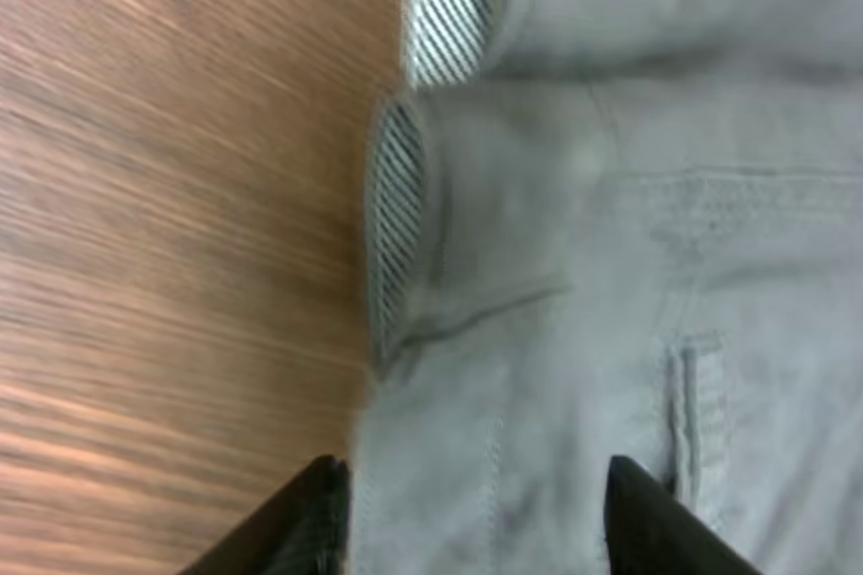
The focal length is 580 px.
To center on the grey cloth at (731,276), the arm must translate right.
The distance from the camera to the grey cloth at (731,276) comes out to eight inches.
